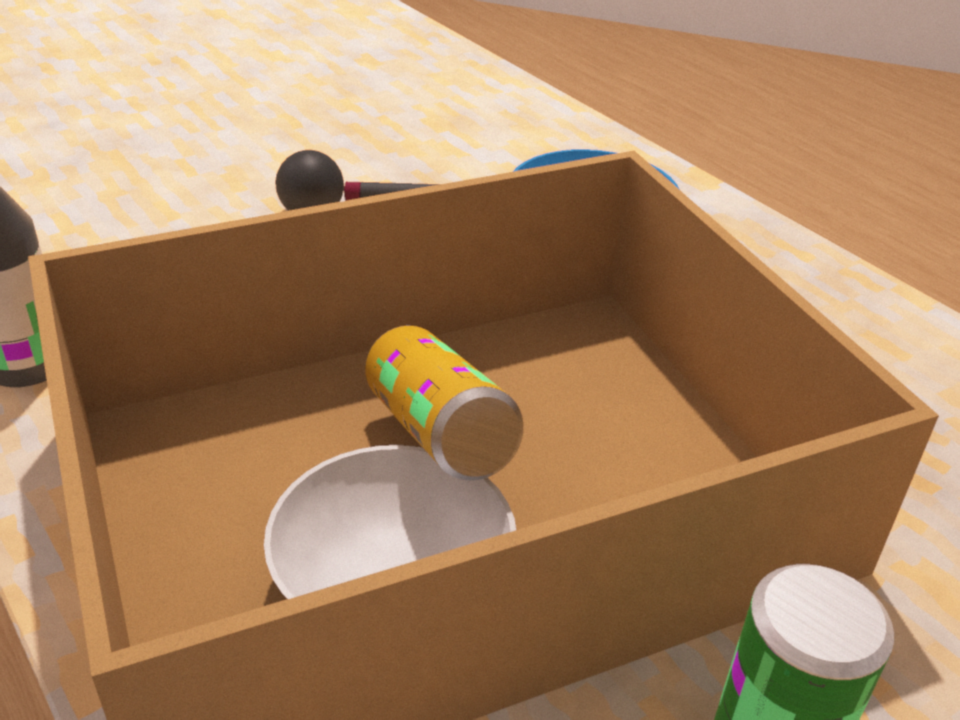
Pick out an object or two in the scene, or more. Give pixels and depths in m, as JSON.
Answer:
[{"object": "can", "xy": [445, 403], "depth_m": 0.531}]

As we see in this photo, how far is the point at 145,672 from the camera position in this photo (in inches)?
14.99

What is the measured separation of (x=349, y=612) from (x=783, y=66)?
11.180 ft

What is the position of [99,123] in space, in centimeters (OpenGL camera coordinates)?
(-36.8, 22.9, -98.5)

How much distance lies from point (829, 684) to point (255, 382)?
431mm

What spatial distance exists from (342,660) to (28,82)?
0.85m

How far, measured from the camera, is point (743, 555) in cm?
50.6

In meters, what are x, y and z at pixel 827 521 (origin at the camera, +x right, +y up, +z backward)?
(0.177, -0.082, -0.520)

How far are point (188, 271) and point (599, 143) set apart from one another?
0.49m

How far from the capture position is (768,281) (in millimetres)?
592

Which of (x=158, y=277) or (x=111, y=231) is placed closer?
(x=158, y=277)

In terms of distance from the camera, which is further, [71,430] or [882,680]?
[882,680]

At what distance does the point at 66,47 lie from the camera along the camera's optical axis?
3.701 ft

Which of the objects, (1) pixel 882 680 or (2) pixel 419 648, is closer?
(2) pixel 419 648

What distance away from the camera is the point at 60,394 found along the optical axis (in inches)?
19.34

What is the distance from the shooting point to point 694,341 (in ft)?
2.24

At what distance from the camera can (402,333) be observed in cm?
63.1

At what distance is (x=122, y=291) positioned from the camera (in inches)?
24.11
